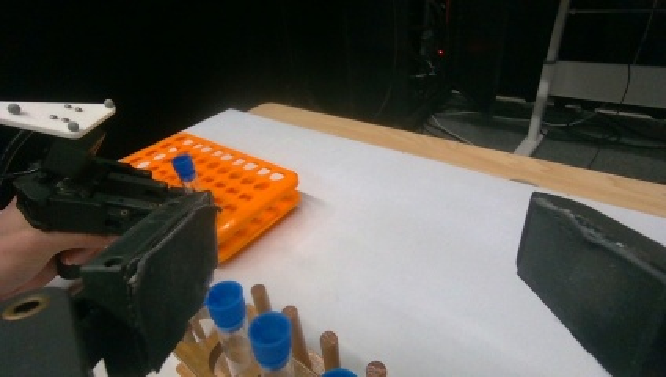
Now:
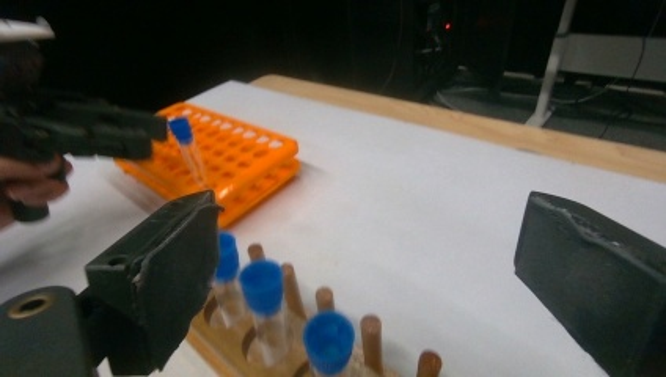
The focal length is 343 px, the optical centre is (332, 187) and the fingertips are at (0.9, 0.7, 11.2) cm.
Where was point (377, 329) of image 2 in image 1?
[384, 374]
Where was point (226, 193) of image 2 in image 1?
[229, 227]
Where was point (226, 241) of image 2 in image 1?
[234, 290]
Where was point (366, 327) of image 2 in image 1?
[373, 373]
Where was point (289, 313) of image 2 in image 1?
[295, 361]
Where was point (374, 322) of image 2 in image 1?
[381, 369]
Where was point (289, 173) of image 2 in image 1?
[290, 205]
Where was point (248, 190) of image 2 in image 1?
[250, 223]
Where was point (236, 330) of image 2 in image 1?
out of view
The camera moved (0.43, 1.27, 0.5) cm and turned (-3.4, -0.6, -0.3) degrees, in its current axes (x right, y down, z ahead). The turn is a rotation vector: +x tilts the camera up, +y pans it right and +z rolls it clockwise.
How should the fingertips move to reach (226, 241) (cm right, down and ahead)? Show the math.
Same point in image 1: (234, 290)
Lens distortion: small
With the camera's turn undone = (234, 290) rotated by (3.4, 0.6, 0.3) degrees = (239, 267)
Disparity in y = 267 − 241 = 26 px
Pixels from centre = 267 − 187 = 80 px
Depth = (focal length × move down − pixels from centre × move ahead) / disparity = (343 × 1.27 − 80 × 0.5) / 26 = (435.61 − 40) / 26 = 395.61 / 26 = 15.2 cm
Right of the camera = (x − centre x) × depth / focal length = (226 − 332) × 15.2 / 343 = -4.7 cm
Down from the camera = (y − centre y) × depth / focal length = (241 − 187) × 15.2 / 343 = 2.4 cm
Offset = (right, down, depth) − fingertips = (-4.7, 2.4, 15.2) − (0.9, 0.7, 11.2) = (-5.6, 1.7, 4.0) cm
Between the fingers? no
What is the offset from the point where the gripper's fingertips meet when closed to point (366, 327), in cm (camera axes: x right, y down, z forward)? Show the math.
Same point in image 1: (373, 373)
Lens distortion: small
With the camera's turn undone = (373, 373) rotated by (3.4, 0.6, 0.3) degrees = (374, 348)
Disparity in y = 348 − 327 = 21 px
Pixels from centre = 348 − 187 = 161 px
Depth = (focal length × move down − pixels from centre × move ahead) / disparity = (343 × 1.27 − 161 × 0.5) / 21 = (435.61 − 80.5) / 21 = 355.11 / 21 = 16.9 cm
Right of the camera = (x − centre x) × depth / focal length = (366 − 332) × 16.9 / 343 = 1.7 cm
Down from the camera = (y − centre y) × depth / focal length = (327 − 187) × 16.9 / 343 = 6.9 cm
Offset = (right, down, depth) − fingertips = (1.7, 6.9, 16.9) − (0.9, 0.7, 11.2) = (0.8, 6.2, 5.7) cm
Between the fingers? no
